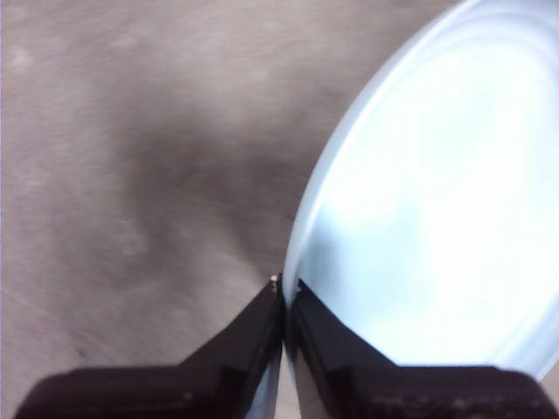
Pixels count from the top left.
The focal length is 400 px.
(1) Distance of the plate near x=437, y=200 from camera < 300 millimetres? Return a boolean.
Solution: true
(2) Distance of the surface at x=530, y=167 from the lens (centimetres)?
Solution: Looks like 18.2 centimetres.
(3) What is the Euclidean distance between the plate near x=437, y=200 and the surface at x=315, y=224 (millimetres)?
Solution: Estimated: 63 millimetres.
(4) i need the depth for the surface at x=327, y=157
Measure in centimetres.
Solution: 11.9 centimetres from the camera.
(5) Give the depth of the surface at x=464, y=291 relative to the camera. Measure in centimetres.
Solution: Close to 18.3 centimetres.
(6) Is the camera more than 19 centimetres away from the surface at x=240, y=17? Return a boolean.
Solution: true
